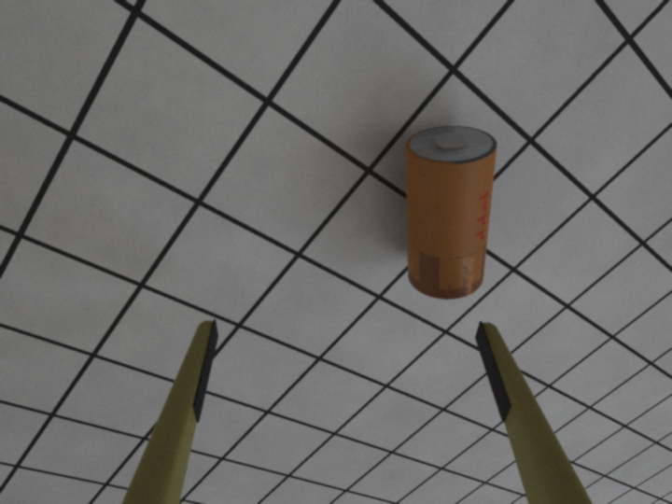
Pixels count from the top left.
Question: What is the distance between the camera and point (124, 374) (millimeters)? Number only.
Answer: 190

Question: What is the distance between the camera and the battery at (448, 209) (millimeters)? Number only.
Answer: 140

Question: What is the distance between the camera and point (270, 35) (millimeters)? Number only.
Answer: 128

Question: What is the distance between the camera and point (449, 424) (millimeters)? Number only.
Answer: 248

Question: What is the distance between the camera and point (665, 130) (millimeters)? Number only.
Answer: 167

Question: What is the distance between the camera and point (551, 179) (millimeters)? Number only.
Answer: 171

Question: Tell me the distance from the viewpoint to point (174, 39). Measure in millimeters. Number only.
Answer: 125

